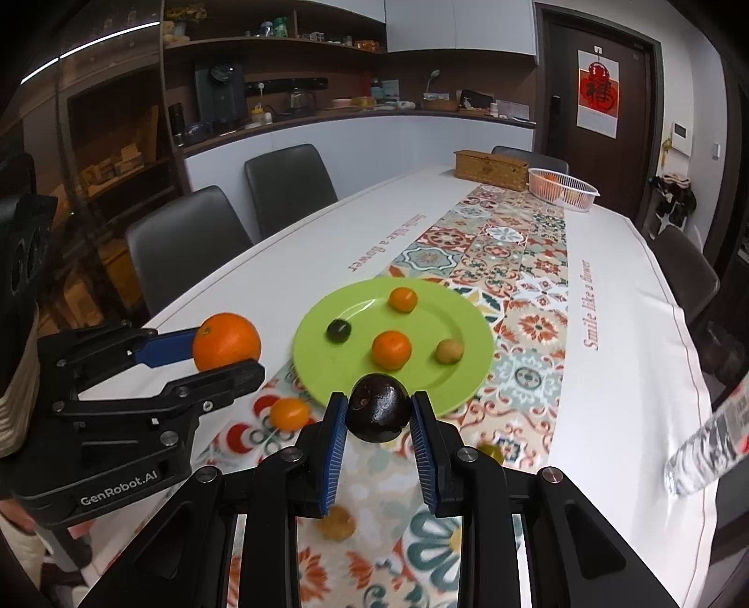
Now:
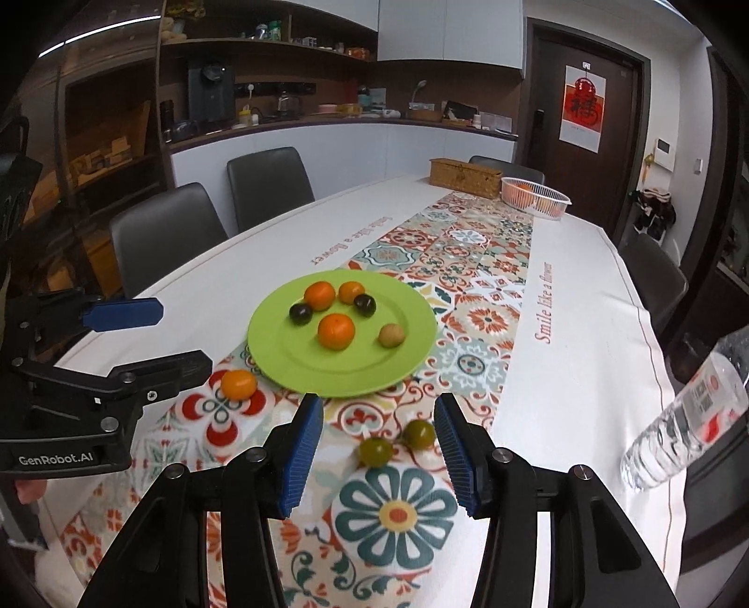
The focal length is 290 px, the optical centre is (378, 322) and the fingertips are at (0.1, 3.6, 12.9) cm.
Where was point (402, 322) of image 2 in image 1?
[456, 334]
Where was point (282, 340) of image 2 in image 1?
[332, 360]
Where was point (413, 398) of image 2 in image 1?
[475, 418]
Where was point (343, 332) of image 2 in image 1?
[401, 350]
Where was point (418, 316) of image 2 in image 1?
[472, 328]
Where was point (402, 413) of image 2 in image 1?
[467, 435]
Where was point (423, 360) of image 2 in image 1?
[484, 378]
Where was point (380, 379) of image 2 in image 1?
[443, 400]
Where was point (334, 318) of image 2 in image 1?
[389, 335]
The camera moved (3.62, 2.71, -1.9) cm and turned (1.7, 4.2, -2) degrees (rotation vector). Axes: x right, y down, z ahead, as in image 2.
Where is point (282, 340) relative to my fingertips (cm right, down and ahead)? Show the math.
Same point in image 1: (332, 360)
Lens distortion: small
With the camera's turn undone = (332, 360) rotated by (-1.7, -4.2, 2) degrees = (308, 367)
Parallax in y = 367 - 340 = 27 px
Pixels from centre = 367 - 322 = 45 px
Depth = (focal length × move down - pixels from centre × move ahead) / parallax = (290 × 2.71 - 45 × (-1.9)) / 27 = (785.9 - (-85.5)) / 27 = 871.4 / 27 = 32.3 cm
Right of the camera ≈ -11.2 cm
Down from the camera ≈ 2.2 cm
From the fingertips = (right, down, depth) - fingertips = (-11.2, 2.2, 32.3) - (0.1, 3.6, 12.9) = (-11.3, -1.4, 19.4) cm
Between the fingers? no
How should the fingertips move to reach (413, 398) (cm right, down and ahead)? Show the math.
Same point in image 1: (475, 418)
Lens distortion: too large to triangulate
Estimated depth ≈ 27.7 cm
Right of the camera ≈ 3.4 cm
Down from the camera ≈ 7.5 cm
From the fingertips = (right, down, depth) - fingertips = (3.4, 7.5, 27.7) - (0.1, 3.6, 12.9) = (3.3, 3.9, 14.8) cm
Between the fingers? no
